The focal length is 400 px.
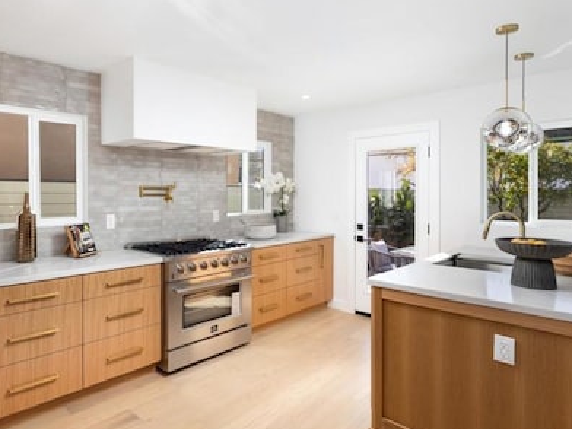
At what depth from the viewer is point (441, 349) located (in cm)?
215

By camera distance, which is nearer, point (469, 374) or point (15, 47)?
point (469, 374)

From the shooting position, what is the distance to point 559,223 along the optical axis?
11.6 feet

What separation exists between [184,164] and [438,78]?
2.38m

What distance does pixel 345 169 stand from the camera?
467cm

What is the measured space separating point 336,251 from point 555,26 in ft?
9.59

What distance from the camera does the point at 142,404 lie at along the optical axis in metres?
2.51

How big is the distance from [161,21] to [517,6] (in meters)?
1.94

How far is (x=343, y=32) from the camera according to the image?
2.51 m

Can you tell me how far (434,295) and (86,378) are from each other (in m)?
2.15

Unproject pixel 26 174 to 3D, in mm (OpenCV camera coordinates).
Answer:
(-1918, -296, 2748)

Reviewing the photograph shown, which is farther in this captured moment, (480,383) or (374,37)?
(374,37)

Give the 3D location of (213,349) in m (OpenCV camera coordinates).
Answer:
(-0.60, 1.08, 3.21)

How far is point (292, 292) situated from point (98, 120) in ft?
8.18

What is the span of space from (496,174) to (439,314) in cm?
220

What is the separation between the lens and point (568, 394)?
1.85m

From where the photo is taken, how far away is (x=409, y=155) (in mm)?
4261

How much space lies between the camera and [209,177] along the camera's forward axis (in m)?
4.00

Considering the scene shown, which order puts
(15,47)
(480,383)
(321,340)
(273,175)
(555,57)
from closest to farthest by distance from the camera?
(480,383)
(15,47)
(555,57)
(321,340)
(273,175)

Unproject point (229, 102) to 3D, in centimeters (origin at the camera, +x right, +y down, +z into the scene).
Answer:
(-51, -98, 346)

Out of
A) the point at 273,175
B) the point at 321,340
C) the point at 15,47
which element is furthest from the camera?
the point at 273,175

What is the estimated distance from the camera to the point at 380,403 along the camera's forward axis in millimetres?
2361

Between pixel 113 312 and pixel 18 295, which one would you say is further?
pixel 113 312
